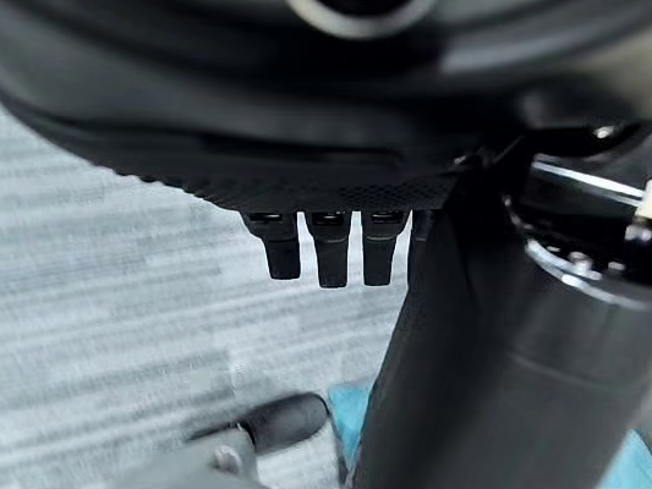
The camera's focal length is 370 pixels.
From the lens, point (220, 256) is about 0.613 meters away.
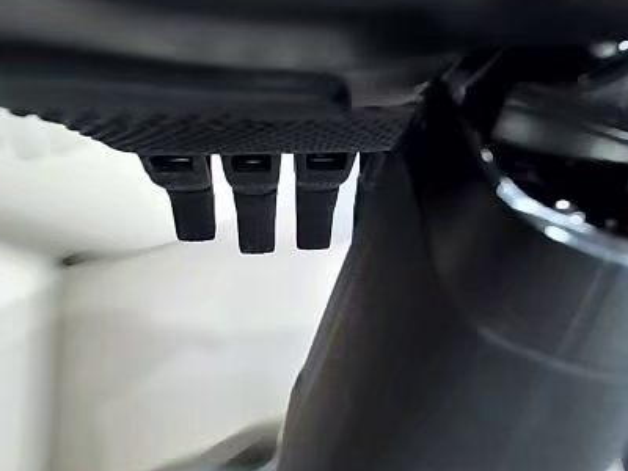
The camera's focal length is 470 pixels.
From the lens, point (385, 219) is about 0.065 meters away.
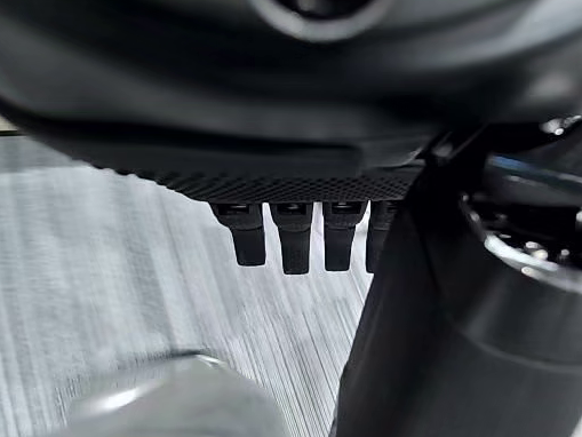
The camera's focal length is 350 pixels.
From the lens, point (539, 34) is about 0.043 meters away.
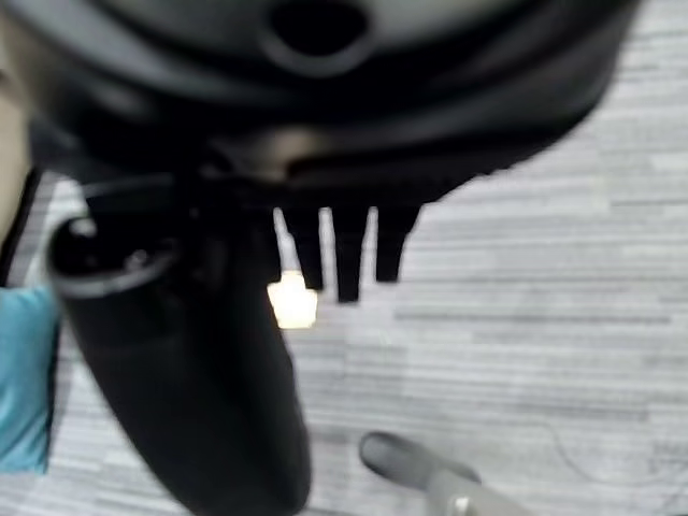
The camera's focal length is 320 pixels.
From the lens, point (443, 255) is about 0.655 meters away.
